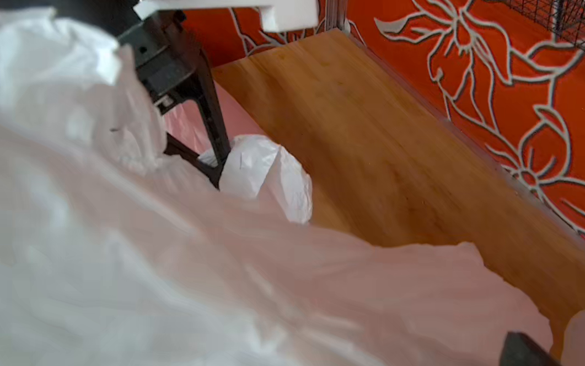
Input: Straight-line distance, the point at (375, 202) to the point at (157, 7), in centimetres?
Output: A straight line from the point at (375, 202) to the point at (157, 7) would be 38.9cm long.
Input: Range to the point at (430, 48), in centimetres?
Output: Relative to the camera, the point at (430, 48) sits at a depth of 60.2cm.
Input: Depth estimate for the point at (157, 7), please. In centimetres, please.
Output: The camera sees the point at (157, 7) at a depth of 18.8cm.
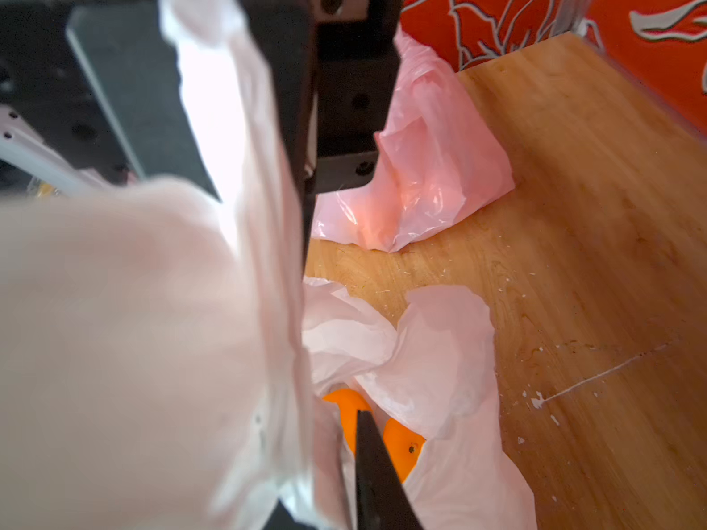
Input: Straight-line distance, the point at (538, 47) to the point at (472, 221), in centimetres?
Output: A straight line from the point at (538, 47) to the point at (472, 221) would be 41.6cm long.
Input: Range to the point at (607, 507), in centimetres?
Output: Relative to the camera, the point at (607, 507) sits at a depth of 30.4cm.
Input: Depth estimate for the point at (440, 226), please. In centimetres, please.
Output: The camera sees the point at (440, 226) at a depth of 41.3cm.
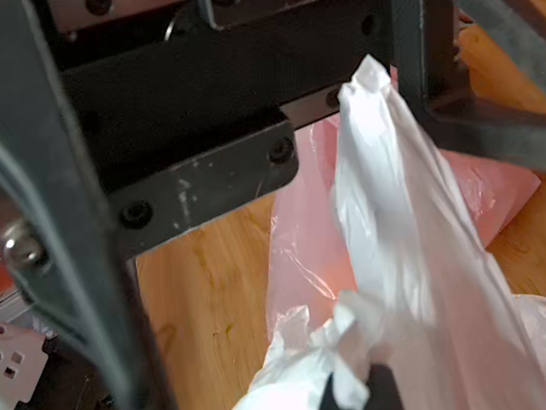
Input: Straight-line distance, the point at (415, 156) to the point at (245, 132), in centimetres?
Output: A straight line from the point at (415, 156) to the point at (245, 132) would be 5.5cm long.
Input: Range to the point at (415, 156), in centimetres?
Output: Relative to the camera, the point at (415, 156) sits at a depth of 12.1cm.
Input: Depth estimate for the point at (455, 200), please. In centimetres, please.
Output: The camera sees the point at (455, 200) at a depth of 11.8cm.
